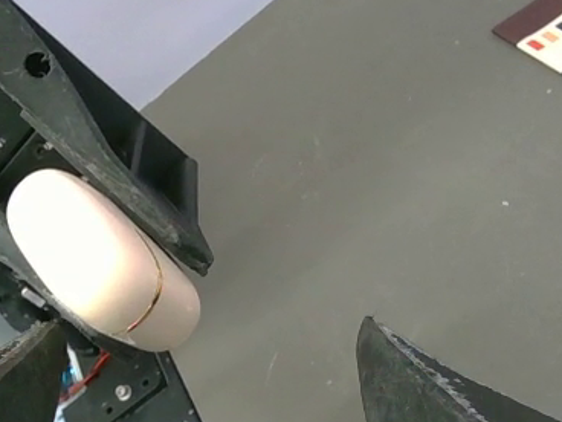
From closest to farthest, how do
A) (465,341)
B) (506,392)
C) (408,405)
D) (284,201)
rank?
1. (408,405)
2. (506,392)
3. (465,341)
4. (284,201)

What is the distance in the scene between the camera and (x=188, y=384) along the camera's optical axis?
48.7cm

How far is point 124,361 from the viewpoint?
507 millimetres

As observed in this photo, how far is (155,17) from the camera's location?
72.6 cm

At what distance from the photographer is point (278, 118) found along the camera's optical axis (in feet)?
2.022

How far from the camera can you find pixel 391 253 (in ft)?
1.564

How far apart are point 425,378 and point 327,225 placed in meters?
0.411

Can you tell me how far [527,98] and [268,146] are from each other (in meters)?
0.233

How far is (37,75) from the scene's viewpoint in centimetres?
17.8

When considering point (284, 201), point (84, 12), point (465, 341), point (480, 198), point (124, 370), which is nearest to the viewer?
point (465, 341)

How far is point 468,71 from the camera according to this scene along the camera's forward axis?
0.545 m

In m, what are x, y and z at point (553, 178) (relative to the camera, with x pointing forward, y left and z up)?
(0.455, -0.197, 0.023)

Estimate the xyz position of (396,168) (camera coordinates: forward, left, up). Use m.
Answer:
(0.520, -0.096, 0.035)

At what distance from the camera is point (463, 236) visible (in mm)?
459

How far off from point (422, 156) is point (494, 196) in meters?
0.073

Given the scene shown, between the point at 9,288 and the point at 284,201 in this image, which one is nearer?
the point at 9,288

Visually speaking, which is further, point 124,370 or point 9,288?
point 124,370

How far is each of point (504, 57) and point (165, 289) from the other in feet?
1.575

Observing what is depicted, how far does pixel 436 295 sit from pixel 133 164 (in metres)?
0.313

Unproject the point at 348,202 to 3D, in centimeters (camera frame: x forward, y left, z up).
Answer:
(52.1, -5.7, 0.7)

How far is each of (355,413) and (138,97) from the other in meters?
0.520

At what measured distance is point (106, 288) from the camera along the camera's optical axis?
0.126m

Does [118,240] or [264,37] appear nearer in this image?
[118,240]
